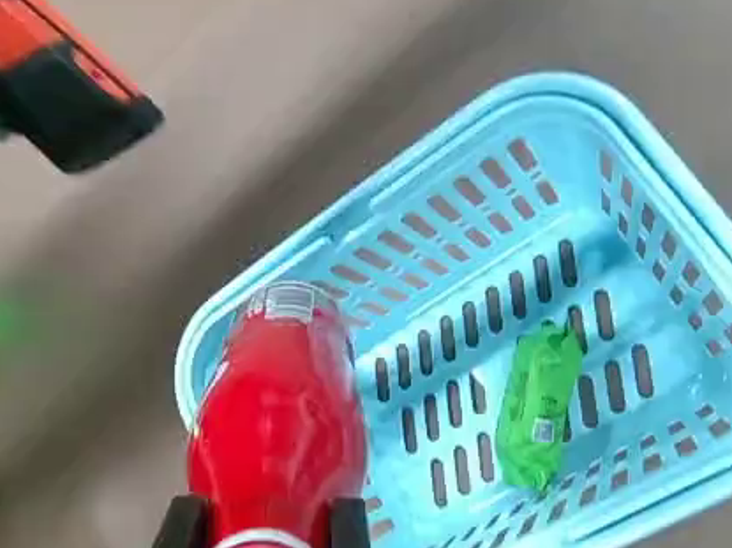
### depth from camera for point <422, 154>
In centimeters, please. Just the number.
39.5

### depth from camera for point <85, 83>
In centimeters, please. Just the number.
22.9

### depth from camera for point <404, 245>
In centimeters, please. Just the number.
46.5

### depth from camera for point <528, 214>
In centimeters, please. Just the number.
51.2

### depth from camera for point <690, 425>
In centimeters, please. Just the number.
41.8

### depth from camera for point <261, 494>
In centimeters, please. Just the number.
14.0

